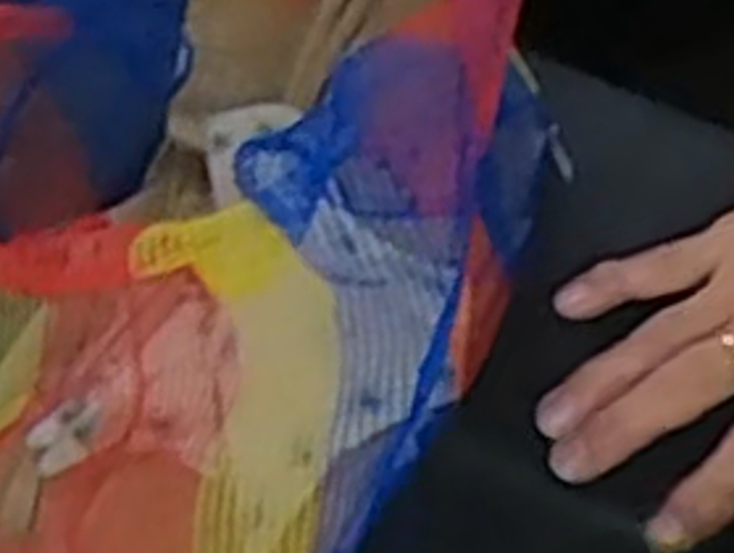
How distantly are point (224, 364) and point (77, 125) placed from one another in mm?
124

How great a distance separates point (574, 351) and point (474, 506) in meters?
0.063

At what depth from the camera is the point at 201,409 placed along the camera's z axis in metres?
0.452

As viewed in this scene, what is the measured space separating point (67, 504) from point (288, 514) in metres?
0.064

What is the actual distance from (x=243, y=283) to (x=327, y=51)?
112 mm

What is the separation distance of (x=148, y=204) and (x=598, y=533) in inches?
7.17

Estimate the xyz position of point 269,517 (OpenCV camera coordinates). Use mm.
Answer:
(-28, 69, 440)

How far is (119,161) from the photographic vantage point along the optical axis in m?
0.544

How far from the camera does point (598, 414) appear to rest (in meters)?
0.484

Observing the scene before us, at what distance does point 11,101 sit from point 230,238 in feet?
0.425

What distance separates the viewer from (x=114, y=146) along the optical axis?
540 mm

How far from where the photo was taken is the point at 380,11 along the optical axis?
0.499 metres

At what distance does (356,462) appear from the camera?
1.448ft

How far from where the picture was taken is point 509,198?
1.584 feet

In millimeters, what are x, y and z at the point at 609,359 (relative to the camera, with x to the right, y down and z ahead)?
(78, 27, 491)

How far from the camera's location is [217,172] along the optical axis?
0.484 meters

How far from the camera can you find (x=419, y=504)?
19.17 inches

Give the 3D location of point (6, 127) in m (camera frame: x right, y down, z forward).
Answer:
(-0.116, -0.048, 0.496)
